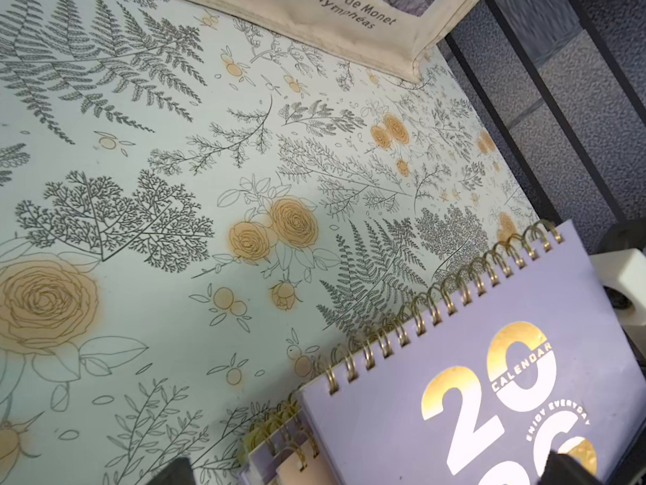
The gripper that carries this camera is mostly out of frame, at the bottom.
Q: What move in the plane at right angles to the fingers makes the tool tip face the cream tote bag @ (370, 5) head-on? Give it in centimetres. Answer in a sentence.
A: Aiming the tool tip at the cream tote bag without moving forward requires 0.4 cm to the right and 14.4 cm up.
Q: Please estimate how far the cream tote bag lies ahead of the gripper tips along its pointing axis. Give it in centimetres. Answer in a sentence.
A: The gripper's remaining advance to be level with the cream tote bag is 35.8 cm.
